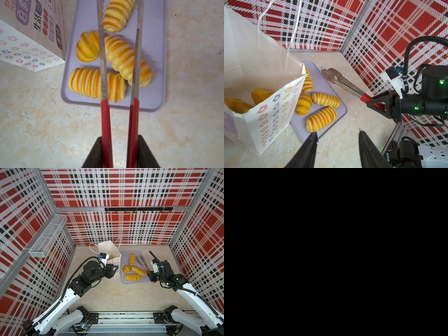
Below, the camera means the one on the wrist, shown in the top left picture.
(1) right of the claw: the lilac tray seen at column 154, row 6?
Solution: Yes
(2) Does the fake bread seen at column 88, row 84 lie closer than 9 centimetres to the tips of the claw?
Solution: No
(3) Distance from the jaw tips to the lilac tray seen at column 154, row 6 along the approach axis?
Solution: About 30.3 centimetres.
